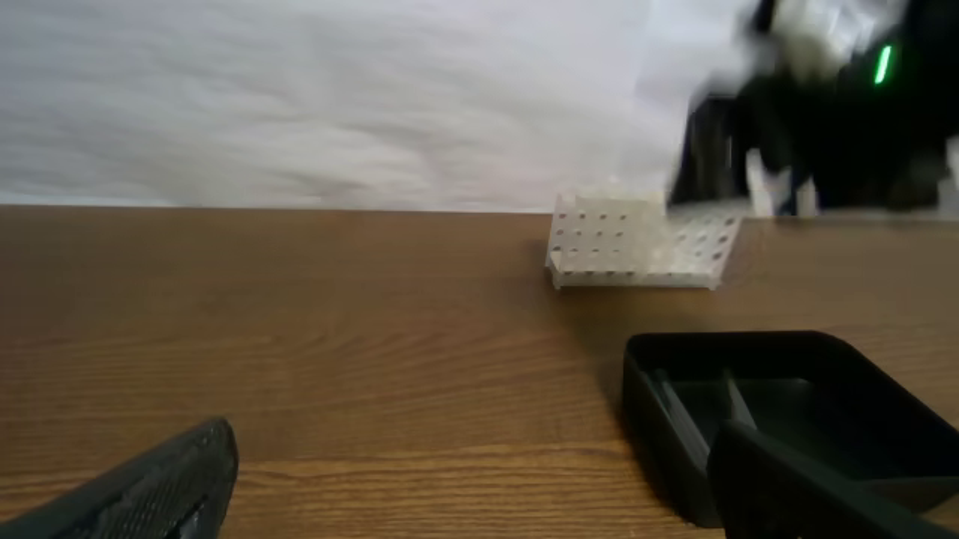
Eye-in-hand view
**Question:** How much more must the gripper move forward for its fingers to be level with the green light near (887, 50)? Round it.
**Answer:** 17 cm.

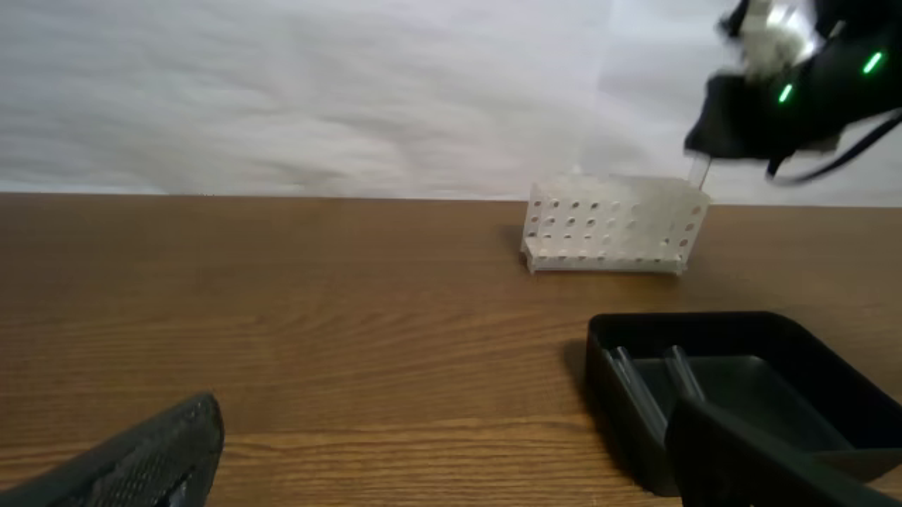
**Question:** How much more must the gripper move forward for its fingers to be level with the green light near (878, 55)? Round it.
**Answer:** 23 cm.

